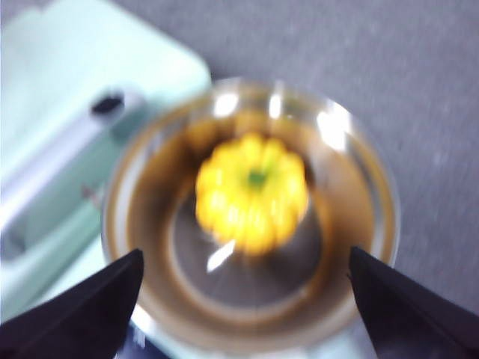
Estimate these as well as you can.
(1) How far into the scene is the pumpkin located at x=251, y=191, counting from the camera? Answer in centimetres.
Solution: It's roughly 22.0 cm from the lens.
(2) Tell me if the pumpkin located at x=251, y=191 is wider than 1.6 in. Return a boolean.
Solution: true
